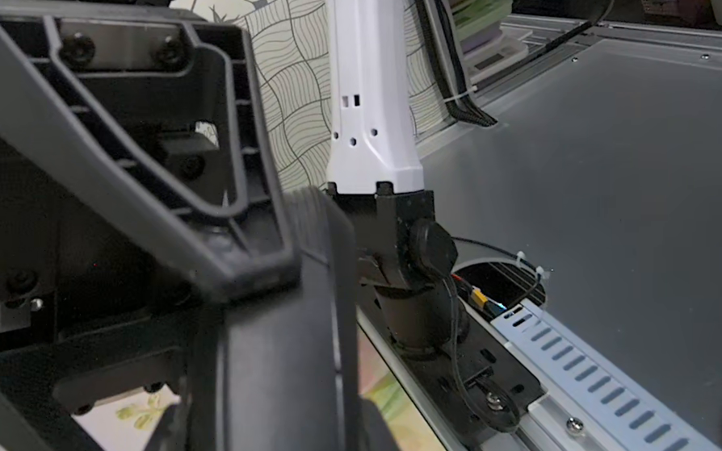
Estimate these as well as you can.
Taking depth into account, the surface at 111,135 and the surface at 0,58 are 3.0cm apart.
Between the surface at 111,135 and the surface at 395,134, the one closer to the camera is the surface at 111,135.
From the lens, the surface at 705,168 is about 58.0cm away.
In this image, the depth of the surface at 616,395 is roughly 43.0cm.
